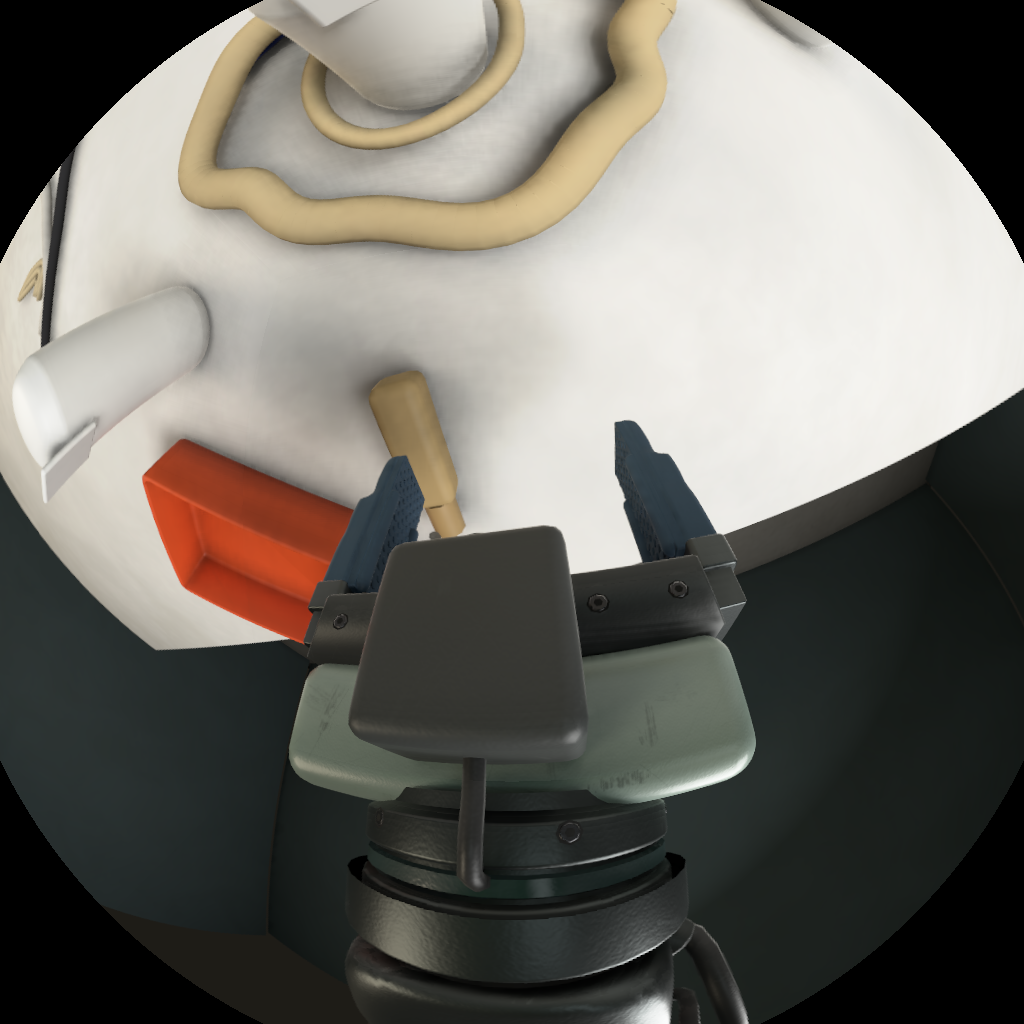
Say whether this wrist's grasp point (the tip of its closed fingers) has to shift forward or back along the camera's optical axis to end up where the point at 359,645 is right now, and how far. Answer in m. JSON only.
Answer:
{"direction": "back", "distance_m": 0.088}

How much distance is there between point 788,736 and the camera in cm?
87.6

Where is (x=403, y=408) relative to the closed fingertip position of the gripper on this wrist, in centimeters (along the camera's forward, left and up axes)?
(1.9, 6.0, 3.4)

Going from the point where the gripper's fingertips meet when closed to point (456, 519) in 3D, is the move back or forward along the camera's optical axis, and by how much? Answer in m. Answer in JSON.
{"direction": "forward", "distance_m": 0.085}

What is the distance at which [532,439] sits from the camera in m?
0.224

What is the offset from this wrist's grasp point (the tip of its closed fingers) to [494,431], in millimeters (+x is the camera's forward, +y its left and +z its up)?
(64, 12, 30)

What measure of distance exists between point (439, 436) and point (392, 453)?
0.031m

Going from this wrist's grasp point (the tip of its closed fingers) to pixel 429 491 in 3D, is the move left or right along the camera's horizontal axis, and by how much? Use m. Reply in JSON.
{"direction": "left", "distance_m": 0.053}

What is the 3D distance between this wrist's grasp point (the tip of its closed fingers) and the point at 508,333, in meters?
0.081

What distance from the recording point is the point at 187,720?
1107 millimetres

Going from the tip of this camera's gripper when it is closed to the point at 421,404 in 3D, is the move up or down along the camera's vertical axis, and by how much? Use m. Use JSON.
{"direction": "up", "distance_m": 0.036}

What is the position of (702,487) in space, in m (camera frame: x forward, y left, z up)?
(0.251, -0.156, 0.020)

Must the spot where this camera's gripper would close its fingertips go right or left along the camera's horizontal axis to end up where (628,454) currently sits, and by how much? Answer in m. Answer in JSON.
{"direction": "right", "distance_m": 0.044}

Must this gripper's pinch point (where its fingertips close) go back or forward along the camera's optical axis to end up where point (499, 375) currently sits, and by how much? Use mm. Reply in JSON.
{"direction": "forward", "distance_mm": 38}

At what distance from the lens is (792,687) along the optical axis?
1.010 m

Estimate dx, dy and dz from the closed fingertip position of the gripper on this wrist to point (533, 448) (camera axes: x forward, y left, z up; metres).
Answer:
(0.072, -0.014, 0.020)

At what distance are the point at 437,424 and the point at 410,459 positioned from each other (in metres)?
0.027

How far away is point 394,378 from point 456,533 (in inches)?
4.66

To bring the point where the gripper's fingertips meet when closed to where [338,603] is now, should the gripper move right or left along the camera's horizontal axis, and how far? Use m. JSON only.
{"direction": "left", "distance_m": 0.045}

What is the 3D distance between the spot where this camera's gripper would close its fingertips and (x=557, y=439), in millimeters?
78
